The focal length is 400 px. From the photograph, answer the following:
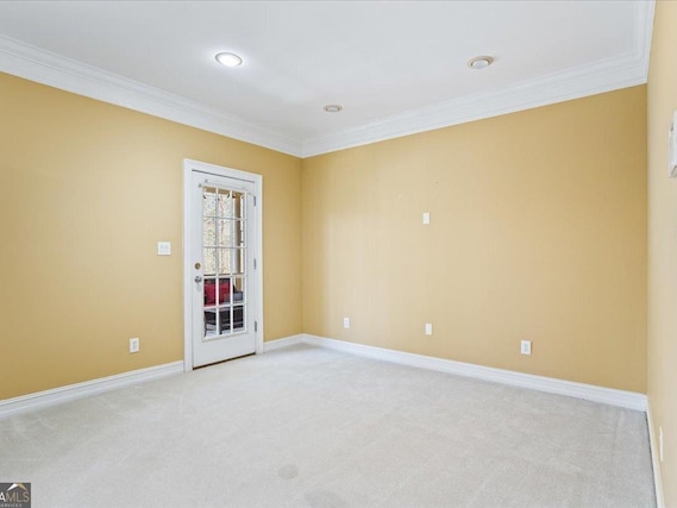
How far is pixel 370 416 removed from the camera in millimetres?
2836

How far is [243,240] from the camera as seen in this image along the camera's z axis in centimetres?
460

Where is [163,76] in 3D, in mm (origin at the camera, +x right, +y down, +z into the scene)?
(-1487, -1507, 3348)

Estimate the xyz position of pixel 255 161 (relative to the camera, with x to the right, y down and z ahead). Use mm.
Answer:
(-987, -1100, 4676)

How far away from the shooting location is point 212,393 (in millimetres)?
3316

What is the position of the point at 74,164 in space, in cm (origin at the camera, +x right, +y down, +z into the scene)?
(-214, -72, 319)

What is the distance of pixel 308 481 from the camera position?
6.65 feet

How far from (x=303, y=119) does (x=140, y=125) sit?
5.48 feet

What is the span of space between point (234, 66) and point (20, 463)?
2.99m

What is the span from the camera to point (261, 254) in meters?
4.74

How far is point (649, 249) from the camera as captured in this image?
2776 mm

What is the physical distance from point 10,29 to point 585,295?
4629mm

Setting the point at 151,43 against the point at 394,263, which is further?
the point at 394,263

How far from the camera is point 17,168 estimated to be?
9.36ft

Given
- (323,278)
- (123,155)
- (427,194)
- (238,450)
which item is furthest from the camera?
(323,278)

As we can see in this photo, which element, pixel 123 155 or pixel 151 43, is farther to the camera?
pixel 123 155

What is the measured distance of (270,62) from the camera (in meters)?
3.11

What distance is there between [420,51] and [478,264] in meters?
1.95

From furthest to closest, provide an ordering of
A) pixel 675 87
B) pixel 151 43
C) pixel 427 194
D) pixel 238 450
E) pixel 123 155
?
pixel 427 194 → pixel 123 155 → pixel 151 43 → pixel 238 450 → pixel 675 87

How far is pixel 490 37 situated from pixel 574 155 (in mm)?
1221

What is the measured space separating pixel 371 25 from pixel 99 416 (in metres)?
3.30

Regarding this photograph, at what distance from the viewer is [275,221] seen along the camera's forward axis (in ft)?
16.2

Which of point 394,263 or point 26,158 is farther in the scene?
point 394,263
